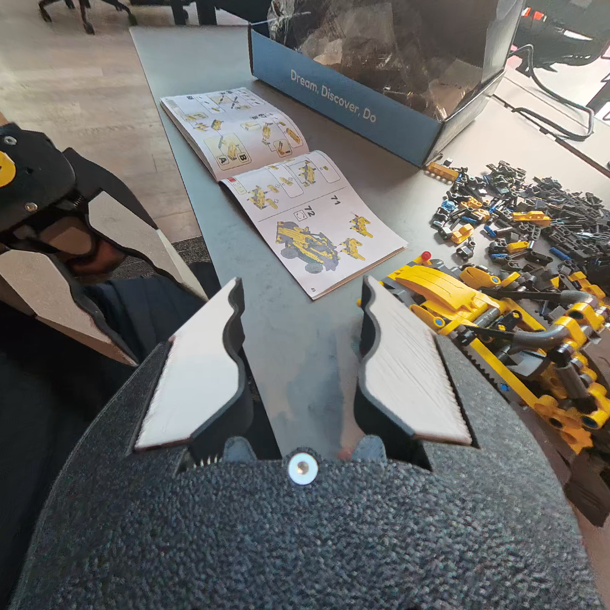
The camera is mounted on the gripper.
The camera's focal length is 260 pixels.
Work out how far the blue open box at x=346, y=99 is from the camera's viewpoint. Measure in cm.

34.5 centimetres

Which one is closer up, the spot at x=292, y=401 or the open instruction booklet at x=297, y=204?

the spot at x=292, y=401

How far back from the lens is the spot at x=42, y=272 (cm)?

16.0 centimetres

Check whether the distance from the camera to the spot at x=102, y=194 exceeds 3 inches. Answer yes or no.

yes

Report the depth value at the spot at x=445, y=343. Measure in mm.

89 millimetres

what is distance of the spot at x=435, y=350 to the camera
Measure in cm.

8.7 centimetres

